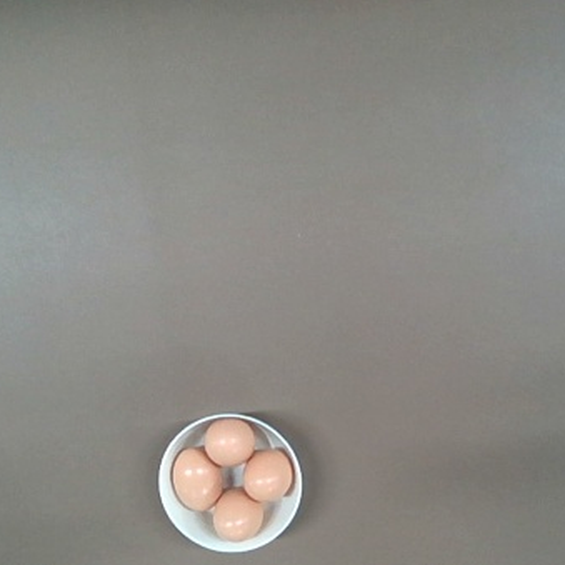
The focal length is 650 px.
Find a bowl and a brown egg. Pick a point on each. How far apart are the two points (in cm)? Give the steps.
Bowl: pixel (194, 525), depth ≈ 54.5 cm
Brown egg: pixel (199, 479), depth ≈ 53.2 cm
Offset across the image ≈ 4.3 cm
Depth offset = 54.5 - 53.2 = 1.3 cm
Total distance = √(offset across the image² + depth offset²) = √(4.3² + 1.3²) = 4.5 cm
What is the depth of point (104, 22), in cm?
52.7
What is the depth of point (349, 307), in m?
0.555
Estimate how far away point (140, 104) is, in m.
0.536
